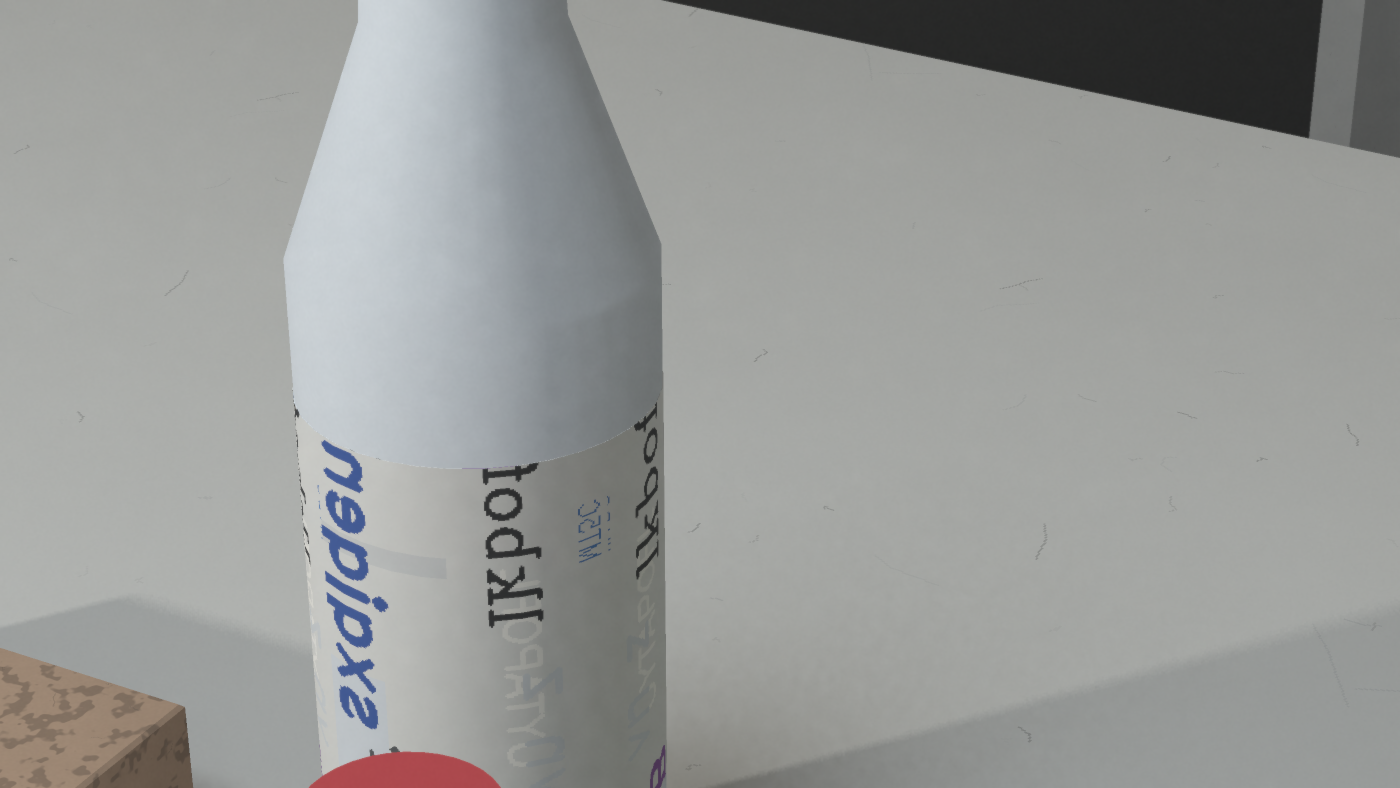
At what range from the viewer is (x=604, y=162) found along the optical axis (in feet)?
1.445

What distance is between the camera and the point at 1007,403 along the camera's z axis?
27.93 inches

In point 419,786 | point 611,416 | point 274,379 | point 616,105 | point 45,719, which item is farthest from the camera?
point 616,105

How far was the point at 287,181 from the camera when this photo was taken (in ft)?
2.740

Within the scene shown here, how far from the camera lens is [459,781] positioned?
41.2 cm

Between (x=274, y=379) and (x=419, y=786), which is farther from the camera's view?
(x=274, y=379)

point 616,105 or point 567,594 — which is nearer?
point 567,594

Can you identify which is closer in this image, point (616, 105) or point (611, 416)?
point (611, 416)

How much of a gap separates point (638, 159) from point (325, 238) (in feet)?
1.363

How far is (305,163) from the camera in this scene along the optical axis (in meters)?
0.847

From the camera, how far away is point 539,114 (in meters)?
0.430

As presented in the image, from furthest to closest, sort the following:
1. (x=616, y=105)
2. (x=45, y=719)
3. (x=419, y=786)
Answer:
1. (x=616, y=105)
2. (x=45, y=719)
3. (x=419, y=786)

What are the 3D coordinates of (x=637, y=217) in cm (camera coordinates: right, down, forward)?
(-1.0, -2.8, 44.8)

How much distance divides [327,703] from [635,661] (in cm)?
5.2

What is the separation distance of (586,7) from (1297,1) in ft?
9.166

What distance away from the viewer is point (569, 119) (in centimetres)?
43.4

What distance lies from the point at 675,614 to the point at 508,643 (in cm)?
16.8

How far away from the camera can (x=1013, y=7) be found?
3.605 meters

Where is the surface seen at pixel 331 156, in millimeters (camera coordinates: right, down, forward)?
(-56, -36, 439)

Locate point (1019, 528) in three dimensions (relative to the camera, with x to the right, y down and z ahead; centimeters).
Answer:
(7.3, 3.1, 65.5)

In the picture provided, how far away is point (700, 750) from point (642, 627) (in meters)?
0.109

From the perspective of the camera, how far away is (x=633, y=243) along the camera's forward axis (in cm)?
44.5

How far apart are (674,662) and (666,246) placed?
213 millimetres
